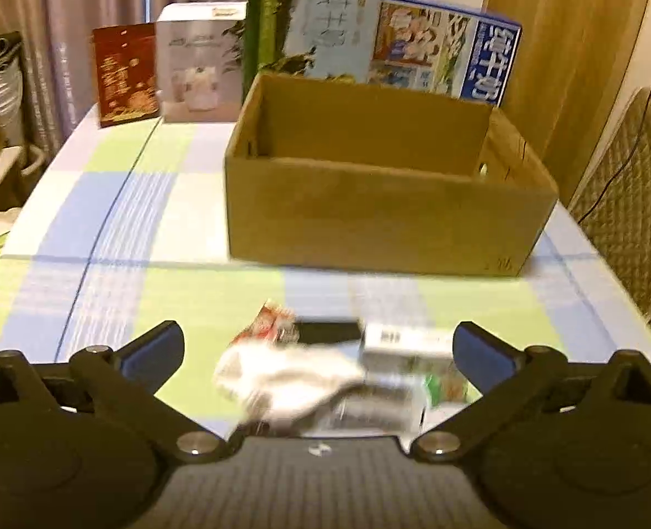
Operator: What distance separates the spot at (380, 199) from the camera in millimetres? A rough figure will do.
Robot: 367 mm
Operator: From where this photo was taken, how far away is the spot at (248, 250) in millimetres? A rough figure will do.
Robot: 418 mm
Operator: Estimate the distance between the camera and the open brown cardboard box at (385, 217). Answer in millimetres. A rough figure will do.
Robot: 384 mm
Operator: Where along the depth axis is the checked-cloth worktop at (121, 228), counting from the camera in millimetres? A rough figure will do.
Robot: 440 mm
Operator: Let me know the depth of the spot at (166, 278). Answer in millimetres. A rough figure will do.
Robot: 402 mm
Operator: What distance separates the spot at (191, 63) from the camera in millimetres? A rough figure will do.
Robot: 547 mm
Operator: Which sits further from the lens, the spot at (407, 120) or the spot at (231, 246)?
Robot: The spot at (407, 120)
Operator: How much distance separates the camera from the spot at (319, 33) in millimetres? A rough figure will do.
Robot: 549 mm
